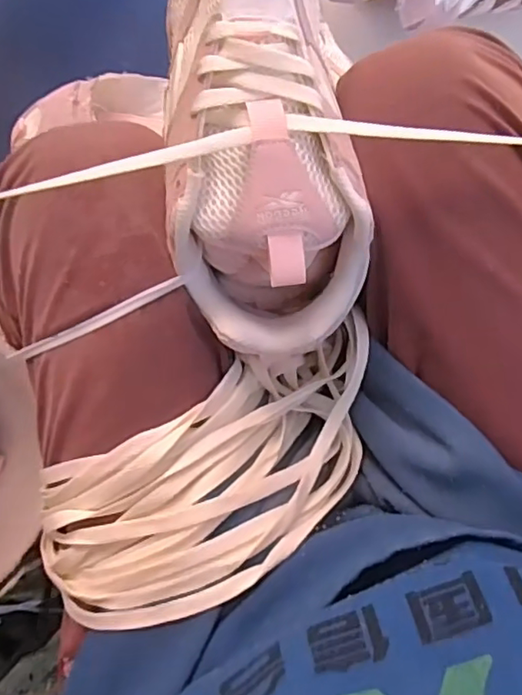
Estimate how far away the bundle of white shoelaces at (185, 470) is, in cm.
30.7
